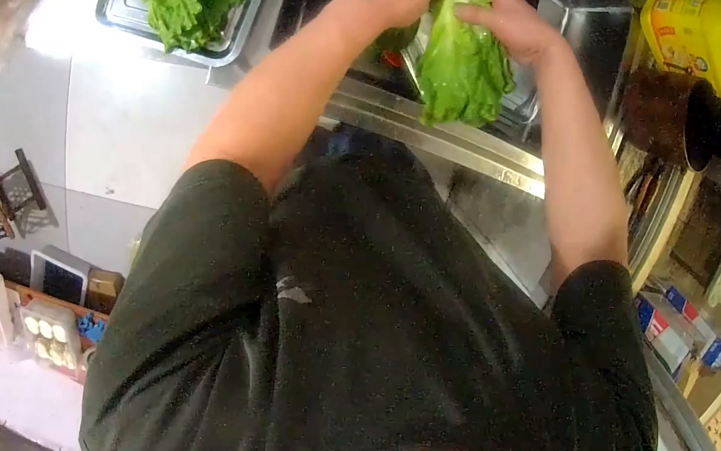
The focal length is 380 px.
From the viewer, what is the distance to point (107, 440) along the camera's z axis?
13.7cm

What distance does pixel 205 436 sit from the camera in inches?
5.94

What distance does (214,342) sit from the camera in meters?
0.185

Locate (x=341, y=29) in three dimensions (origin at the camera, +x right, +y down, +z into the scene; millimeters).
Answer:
(-11, -178, 312)

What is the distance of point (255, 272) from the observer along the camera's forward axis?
0.231m

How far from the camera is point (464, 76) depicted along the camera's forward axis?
387 mm

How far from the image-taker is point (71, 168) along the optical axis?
3.861 ft

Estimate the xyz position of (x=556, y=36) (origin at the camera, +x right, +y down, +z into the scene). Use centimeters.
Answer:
(21.0, -18.4, 31.1)

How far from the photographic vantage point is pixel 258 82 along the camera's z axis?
0.292 meters

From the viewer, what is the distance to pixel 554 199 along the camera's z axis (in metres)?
0.353

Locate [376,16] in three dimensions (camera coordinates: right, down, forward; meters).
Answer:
(0.024, -0.205, 0.332)

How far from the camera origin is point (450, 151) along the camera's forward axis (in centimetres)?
59.2
